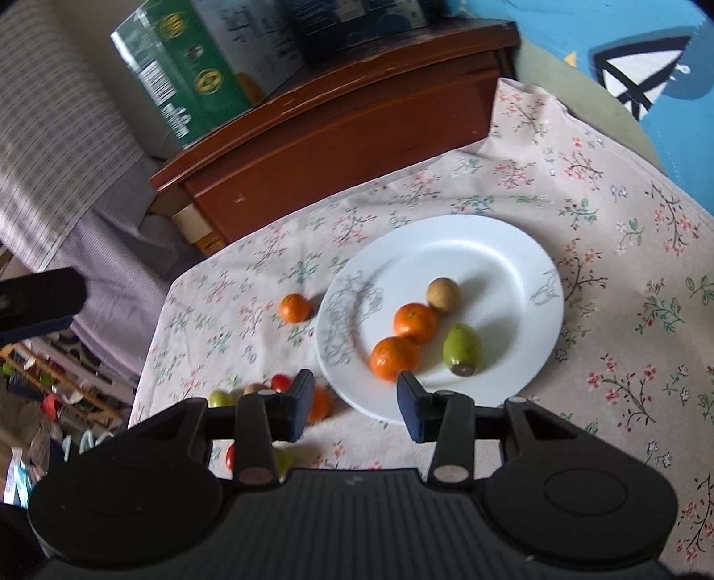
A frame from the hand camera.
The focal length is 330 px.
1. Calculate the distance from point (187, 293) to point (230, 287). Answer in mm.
97
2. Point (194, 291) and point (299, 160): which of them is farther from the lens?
point (194, 291)
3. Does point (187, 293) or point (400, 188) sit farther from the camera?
point (187, 293)
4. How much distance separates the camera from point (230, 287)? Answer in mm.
420
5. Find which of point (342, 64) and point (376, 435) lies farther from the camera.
point (342, 64)
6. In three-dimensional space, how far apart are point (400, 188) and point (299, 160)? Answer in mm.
130
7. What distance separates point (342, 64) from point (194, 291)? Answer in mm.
368
